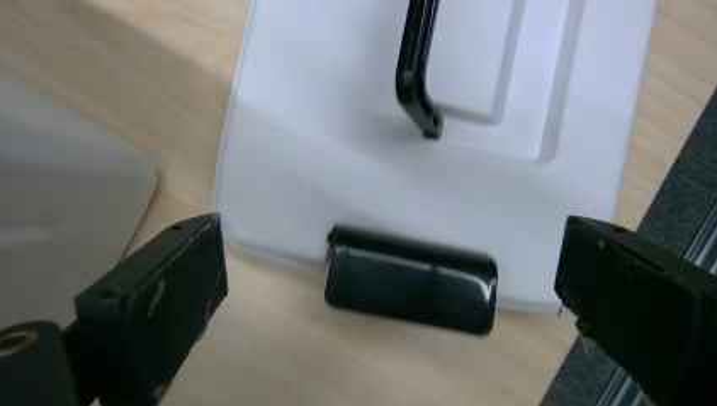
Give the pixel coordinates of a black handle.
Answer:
(418, 65)

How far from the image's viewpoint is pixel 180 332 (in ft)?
0.23

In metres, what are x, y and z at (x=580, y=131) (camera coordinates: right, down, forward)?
(0.098, -0.031, 0.162)

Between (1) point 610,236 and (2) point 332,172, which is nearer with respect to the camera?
(1) point 610,236

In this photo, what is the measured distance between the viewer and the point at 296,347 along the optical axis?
181 millimetres

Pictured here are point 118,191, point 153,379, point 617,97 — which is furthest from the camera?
point 617,97

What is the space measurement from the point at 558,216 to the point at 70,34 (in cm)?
24.3

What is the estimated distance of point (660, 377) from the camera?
0.207ft

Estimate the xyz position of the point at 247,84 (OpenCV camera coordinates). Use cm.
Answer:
(-4.7, -5.0, 15.4)

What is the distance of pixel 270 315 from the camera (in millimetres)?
180

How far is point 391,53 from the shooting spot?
0.16m

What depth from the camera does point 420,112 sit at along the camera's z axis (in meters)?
0.13

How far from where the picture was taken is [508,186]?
159mm

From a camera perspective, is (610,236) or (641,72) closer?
(610,236)

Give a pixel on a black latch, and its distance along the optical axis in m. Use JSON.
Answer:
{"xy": [410, 279], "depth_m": 0.142}

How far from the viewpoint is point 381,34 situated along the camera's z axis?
15.9 cm

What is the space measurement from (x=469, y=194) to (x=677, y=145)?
0.417 feet

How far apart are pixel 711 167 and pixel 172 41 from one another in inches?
43.90

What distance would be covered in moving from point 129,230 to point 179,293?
0.395 feet
